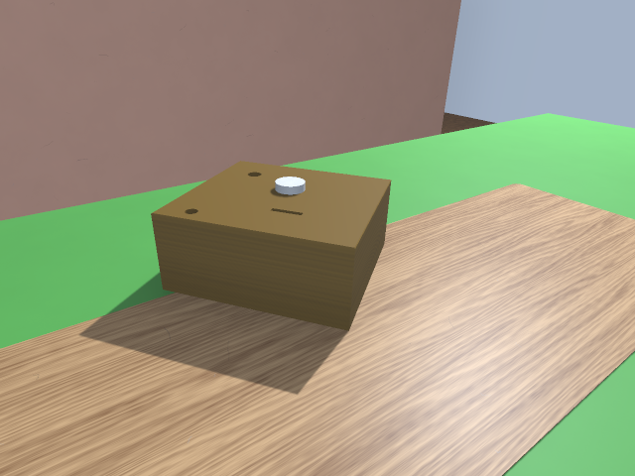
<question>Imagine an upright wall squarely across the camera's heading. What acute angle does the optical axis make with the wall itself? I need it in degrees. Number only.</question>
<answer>63</answer>
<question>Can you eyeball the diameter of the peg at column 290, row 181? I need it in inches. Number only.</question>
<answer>1</answer>
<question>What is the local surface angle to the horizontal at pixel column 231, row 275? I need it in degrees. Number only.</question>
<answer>90</answer>
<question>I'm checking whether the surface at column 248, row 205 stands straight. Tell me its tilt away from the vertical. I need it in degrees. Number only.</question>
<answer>90</answer>
